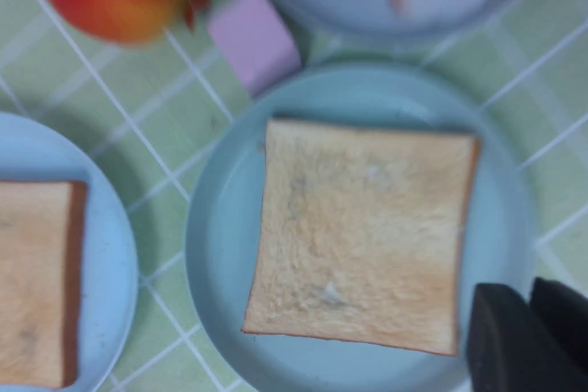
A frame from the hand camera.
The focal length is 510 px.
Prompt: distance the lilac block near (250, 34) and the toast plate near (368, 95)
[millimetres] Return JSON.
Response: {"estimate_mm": 74}

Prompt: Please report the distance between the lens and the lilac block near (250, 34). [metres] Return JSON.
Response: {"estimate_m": 0.264}

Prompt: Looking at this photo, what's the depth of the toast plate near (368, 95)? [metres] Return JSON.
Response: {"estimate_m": 0.292}

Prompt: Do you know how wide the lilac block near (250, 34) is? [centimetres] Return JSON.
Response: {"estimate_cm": 3.5}

